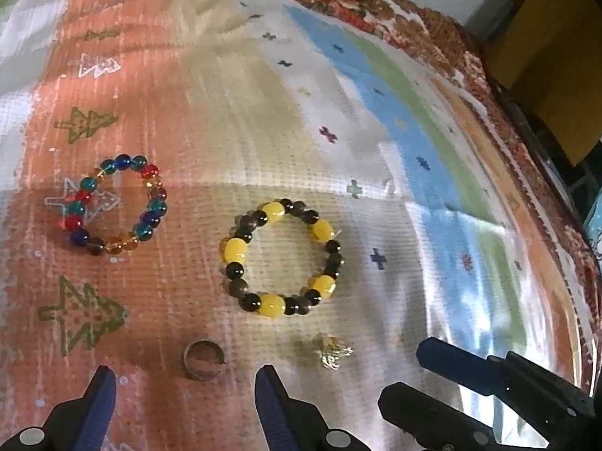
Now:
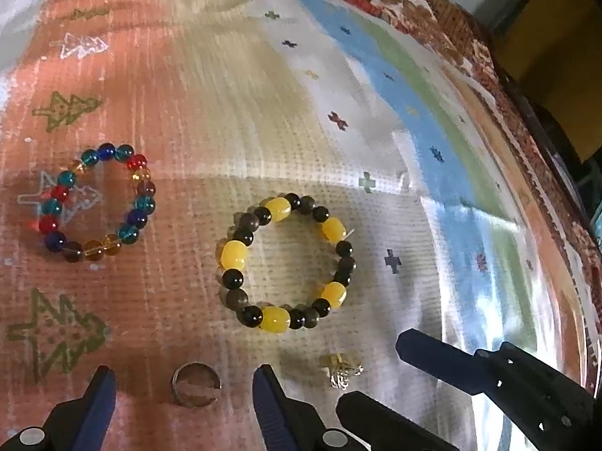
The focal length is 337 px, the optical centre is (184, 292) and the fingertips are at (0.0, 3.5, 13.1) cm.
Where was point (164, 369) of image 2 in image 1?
[175, 347]
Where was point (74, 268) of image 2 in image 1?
[96, 261]
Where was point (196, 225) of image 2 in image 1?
[202, 225]
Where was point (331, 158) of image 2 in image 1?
[321, 168]
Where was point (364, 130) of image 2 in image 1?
[352, 142]
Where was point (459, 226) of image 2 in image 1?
[444, 228]
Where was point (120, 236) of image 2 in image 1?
[136, 233]
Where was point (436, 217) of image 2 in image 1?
[421, 220]
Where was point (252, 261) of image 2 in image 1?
[251, 257]
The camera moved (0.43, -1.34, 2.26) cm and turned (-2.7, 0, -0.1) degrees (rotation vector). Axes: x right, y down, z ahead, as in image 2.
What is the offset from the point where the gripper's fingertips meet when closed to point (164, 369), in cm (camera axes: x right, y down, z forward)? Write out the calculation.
In image 1: (175, 347)
Lens distortion: small
Corrected for the turn = (175, 347) rotated by (2.7, 0, 0.1) degrees = (175, 331)
Shift in y = 331 − 369 = -38 px
Pixels from centre = 331 − 292 = 39 px
Depth = (focal length × move down − pixels from centre × move ahead) ÷ shift = (337 × (-1.34) − 39 × 2.26) ÷ (-38) = (-451.58 − 88.14) ÷ (-38) = -539.72 ÷ (-38) = 14.2 cm
Right of the camera = (x − centre x) × depth ÷ focal length = (164 − 184) × 14.2 ÷ 337 = -0.8 cm
Down from the camera = (y − centre y) × depth ÷ focal length = (369 − 292) × 14.2 ÷ 337 = 3.2 cm
Offset = (right, down, depth) − fingertips = (-0.8, 3.2, 14.2) − (0.0, 3.5, 13.1) = (-0.8, -0.3, 1.1) cm
If I closed now, would that point be between the fingertips? maybe
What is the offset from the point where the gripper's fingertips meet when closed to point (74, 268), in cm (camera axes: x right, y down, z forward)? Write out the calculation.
In image 1: (96, 261)
Lens distortion: small
Corrected for the turn = (96, 261) rotated by (2.7, 0, 0.1) degrees = (96, 245)
Shift in y = 245 − 268 = -23 px
Pixels from centre = 245 − 292 = -47 px
Depth = (focal length × move down − pixels from centre × move ahead) ÷ shift = (337 × (-1.34) − (-47) × 2.26) ÷ (-23) = (-451.58 − (-106.22)) ÷ (-23) = -345.36 ÷ (-23) = 15.0 cm
Right of the camera ≈ -5.1 cm
Down from the camera ≈ -1.1 cm
Offset = (right, down, depth) − fingertips = (-5.1, -1.1, 15.0) − (0.0, 3.5, 13.1) = (-5.1, -4.6, 1.9) cm
If I closed now, would that point be between the fingertips? no
